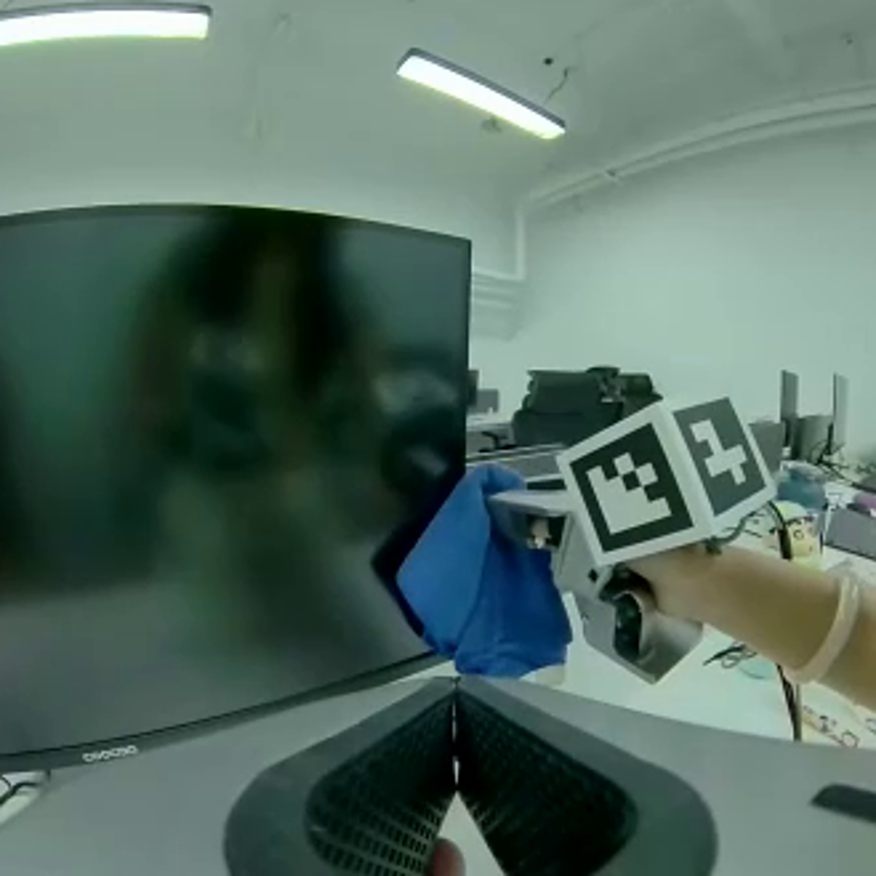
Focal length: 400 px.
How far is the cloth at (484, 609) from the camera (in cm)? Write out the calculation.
Physical span ~ 14.9 cm
Edge pixels: (447, 497), (508, 678)
Span in the image = sqrt((508 - 447)**2 + (678 - 497)**2) = 191 px
Distance = focal length * physical span / span in the image = 400 * 14.9 / 191 = 31.2 cm
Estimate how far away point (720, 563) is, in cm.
20.5
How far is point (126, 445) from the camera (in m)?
0.189
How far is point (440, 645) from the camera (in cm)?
29.7
